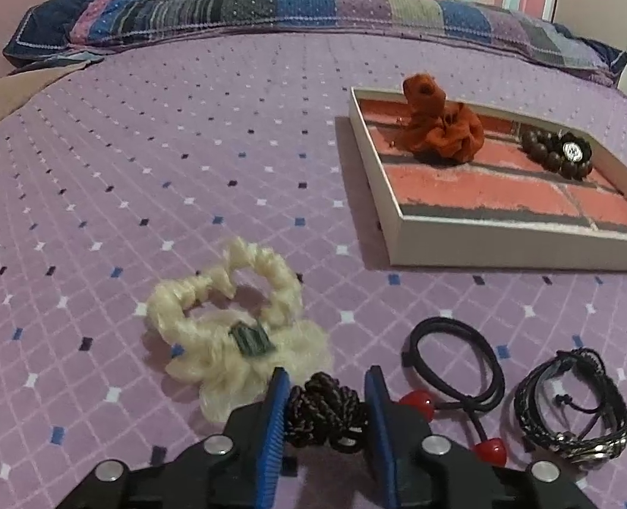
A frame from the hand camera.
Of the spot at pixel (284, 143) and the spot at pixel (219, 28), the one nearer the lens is the spot at pixel (284, 143).
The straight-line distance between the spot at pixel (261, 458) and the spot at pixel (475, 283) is 17.0 cm.
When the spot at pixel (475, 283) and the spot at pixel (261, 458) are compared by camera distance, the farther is the spot at pixel (475, 283).
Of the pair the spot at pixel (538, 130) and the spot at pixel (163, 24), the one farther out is the spot at pixel (163, 24).
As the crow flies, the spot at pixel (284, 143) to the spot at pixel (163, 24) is 89.2 cm.
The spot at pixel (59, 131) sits 39.0 cm from the camera.
